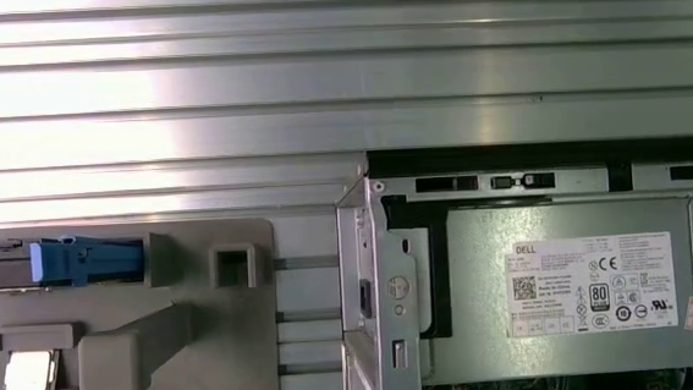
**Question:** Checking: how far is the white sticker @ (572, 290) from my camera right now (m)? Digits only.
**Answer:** 0.212

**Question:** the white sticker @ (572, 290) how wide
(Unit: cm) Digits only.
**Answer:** 4.2

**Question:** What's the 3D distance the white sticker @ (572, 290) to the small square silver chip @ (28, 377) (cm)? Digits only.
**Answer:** 35.1

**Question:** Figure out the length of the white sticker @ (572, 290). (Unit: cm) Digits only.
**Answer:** 7.6

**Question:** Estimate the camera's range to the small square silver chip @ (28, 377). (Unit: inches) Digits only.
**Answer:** 13.4

